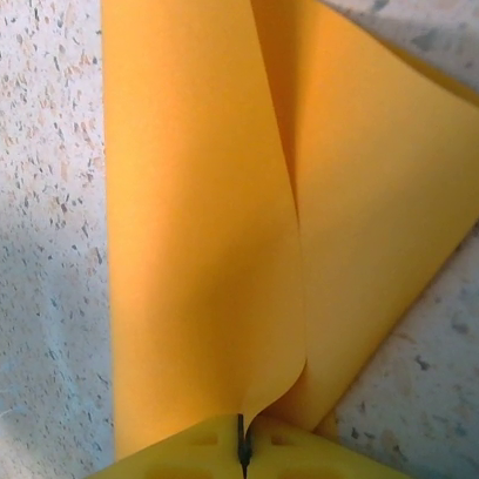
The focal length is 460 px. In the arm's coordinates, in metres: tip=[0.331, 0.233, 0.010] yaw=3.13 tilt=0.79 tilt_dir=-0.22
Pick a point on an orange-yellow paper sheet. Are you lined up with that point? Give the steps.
Orange-yellow paper sheet: at (299, 170)
Going straight down, the gripper lands at: (257, 433)
Error right in the image ≈ 0.011 m
Error up in the image ≈ 0.054 m
Image right, in the arm's axes = (cos(yaw), sin(yaw)) = (cos(3.13), sin(3.13)) = (-1.000, 0.012)
Image up, in the arm's axes = (-sin(yaw), cos(yaw)) = (-0.012, -1.000)
Move = error right × image right + error up × image up = 0.011 × (-1.000, 0.012) + 0.054 × (-0.012, -1.000) = (-0.012, -0.054) m
New position = tip + move = (0.331, 0.233) + (-0.012, -0.054) = (0.319, 0.179) m
Distance to move = √((-0.012)² + (-0.054)²) = 0.055 m
Lined up (within 0.02 m)? 0.055 ≥ 0.02, so no
